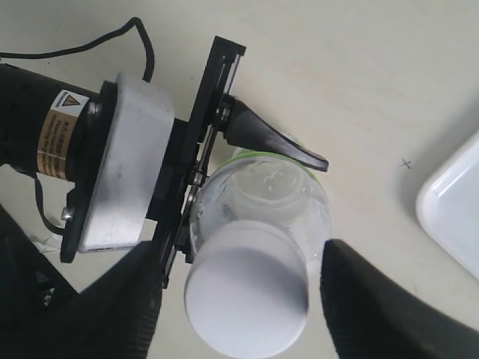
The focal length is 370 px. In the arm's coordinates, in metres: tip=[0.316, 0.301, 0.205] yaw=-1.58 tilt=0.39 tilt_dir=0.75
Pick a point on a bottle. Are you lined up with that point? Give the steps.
Bottle: pixel (260, 224)
Going straight down, the gripper lands at: (243, 268)
Error right in the image ≈ 0.003 m
Error up in the image ≈ 0.012 m
Image right, in the arm's axes = (cos(yaw), sin(yaw)) = (cos(-1.58), sin(-1.58)) = (-0.009, -1.000)
Image up, in the arm's axes = (-sin(yaw), cos(yaw)) = (1.000, -0.009)
Move = error right × image right + error up × image up = 0.003 × (-0.009, -1.000) + 0.012 × (1.000, -0.009) = (0.012, -0.003) m
Target = tip + move = (0.316, 0.301) + (0.012, -0.003) = (0.328, 0.298) m
Distance to move = √(0.012² + (-0.003)²) = 0.012 m
Lined up (within 0.02 m)? 0.012 < 0.02, so yes
